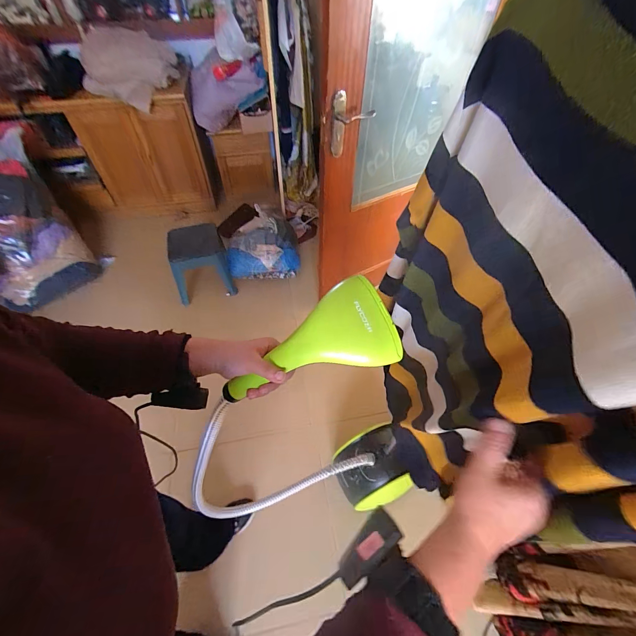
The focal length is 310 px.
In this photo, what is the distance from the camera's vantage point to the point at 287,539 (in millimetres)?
1076

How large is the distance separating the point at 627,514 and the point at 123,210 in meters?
2.525

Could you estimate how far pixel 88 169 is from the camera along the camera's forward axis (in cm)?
184.2

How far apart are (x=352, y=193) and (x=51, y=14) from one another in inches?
68.36

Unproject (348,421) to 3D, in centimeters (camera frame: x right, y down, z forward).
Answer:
(14.2, 47.9, 142.4)

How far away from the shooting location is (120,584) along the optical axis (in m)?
0.198

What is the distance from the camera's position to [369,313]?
0.399 meters

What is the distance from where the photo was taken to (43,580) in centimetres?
16.6

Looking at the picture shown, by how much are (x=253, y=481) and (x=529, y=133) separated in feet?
4.364

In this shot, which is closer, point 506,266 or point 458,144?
point 506,266

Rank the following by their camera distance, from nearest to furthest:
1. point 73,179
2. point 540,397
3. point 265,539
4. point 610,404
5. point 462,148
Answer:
point 610,404, point 540,397, point 462,148, point 265,539, point 73,179

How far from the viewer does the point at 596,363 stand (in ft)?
0.660

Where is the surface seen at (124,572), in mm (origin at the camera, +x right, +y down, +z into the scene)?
(-129, 169, 205)

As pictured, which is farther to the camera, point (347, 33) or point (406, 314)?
point (347, 33)

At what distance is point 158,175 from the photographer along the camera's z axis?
2072 mm

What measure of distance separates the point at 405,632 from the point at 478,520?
4.21 inches

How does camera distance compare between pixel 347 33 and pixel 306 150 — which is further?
pixel 306 150

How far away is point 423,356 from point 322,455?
962 mm

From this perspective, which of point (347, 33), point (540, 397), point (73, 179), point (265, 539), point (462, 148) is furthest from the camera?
point (73, 179)

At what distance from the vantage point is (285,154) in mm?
2203

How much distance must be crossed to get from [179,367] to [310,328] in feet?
0.636

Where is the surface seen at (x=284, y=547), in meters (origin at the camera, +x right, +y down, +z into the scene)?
(-0.116, 0.789, 1.060)

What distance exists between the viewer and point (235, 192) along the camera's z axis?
229.1 cm
